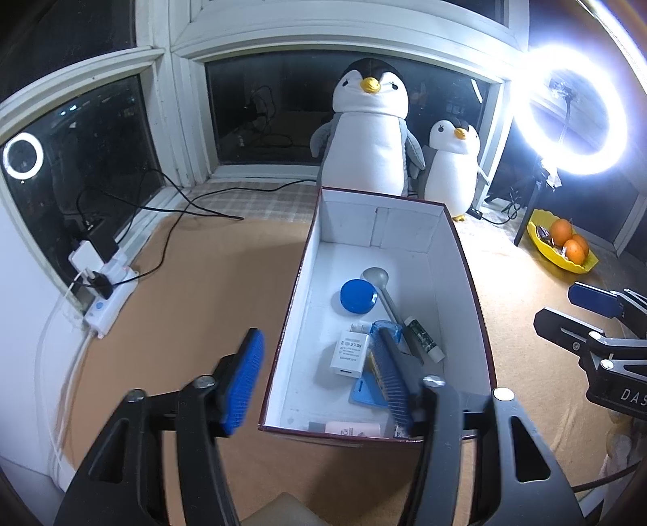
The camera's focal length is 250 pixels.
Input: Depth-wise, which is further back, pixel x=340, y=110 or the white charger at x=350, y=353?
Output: pixel x=340, y=110
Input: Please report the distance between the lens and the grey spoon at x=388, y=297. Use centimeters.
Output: 32.6 centimeters
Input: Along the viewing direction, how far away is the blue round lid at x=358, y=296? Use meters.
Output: 0.316 meters
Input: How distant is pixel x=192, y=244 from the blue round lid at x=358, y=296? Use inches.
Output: 11.9 inches
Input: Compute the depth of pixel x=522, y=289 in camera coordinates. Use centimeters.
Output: 34.4 centimeters
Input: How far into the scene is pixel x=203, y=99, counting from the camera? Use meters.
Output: 0.429 meters
